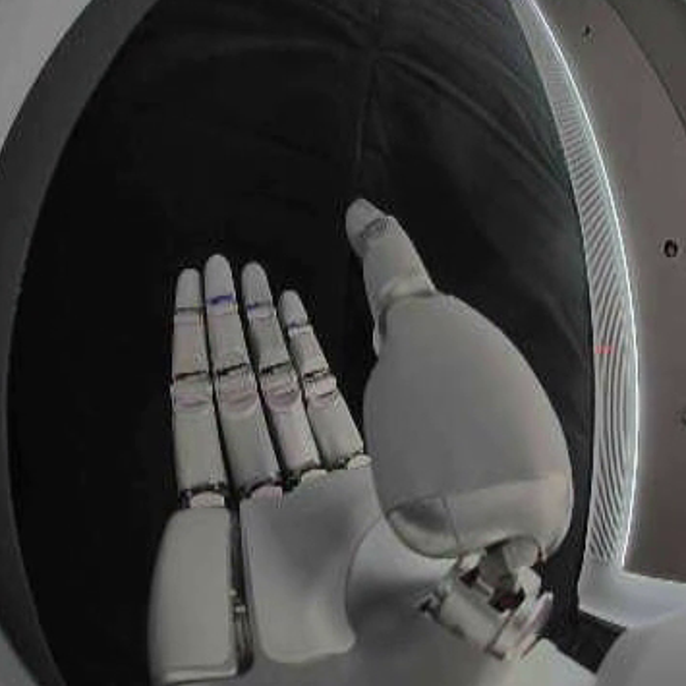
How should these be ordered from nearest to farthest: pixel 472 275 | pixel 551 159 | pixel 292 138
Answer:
pixel 292 138 → pixel 472 275 → pixel 551 159

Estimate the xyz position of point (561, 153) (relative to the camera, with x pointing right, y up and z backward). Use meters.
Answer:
(1.426, 0.984, -1.126)

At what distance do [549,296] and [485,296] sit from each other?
0.452 meters

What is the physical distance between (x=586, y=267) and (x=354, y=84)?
1.516m

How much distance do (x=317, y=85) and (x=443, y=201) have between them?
477 millimetres

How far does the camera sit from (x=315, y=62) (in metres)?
0.582

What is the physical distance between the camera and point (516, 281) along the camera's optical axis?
83.0cm

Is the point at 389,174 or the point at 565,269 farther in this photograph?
the point at 565,269

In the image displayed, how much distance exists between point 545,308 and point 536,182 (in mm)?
534

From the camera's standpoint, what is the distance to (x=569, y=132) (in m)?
1.094

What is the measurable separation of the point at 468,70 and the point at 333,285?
1.162m

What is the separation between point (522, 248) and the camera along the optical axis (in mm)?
858

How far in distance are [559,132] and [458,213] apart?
146.3 centimetres

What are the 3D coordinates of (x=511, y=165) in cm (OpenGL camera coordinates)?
(74.3, 63.1, -88.6)

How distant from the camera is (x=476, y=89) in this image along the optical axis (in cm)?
86.1

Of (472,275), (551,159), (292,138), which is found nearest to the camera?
(292,138)

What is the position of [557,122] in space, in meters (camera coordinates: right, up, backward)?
(1.517, 1.249, -1.164)

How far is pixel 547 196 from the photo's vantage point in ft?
3.206

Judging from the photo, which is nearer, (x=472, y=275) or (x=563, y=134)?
(x=472, y=275)

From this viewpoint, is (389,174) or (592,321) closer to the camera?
(389,174)

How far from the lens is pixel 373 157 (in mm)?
643

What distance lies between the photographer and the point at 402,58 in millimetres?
717

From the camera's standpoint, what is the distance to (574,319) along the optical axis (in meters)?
0.969
